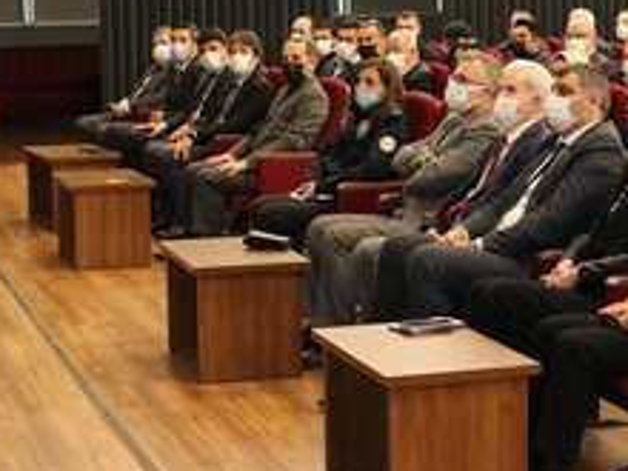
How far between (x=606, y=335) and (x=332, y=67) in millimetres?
7213

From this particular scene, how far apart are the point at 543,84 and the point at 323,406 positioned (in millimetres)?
1429

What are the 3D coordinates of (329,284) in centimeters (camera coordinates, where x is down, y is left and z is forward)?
(19, -6, 763)

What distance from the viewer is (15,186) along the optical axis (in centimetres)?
1441

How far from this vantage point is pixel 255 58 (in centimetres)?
1146

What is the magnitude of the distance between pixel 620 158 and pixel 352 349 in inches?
50.3

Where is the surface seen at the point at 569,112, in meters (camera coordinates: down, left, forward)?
(-0.40, -0.83, 6.44)

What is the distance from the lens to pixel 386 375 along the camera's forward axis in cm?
525

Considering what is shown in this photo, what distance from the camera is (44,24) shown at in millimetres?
19883

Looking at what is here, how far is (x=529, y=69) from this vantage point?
7089 mm

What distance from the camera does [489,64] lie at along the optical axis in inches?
303

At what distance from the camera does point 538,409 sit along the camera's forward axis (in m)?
5.54

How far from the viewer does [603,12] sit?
59.9 ft

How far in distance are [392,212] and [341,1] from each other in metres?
12.2

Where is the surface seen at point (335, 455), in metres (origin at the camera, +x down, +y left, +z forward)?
(0.66, -0.07, 6.02)

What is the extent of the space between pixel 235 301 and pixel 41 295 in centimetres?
233

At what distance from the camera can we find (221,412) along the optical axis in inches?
273
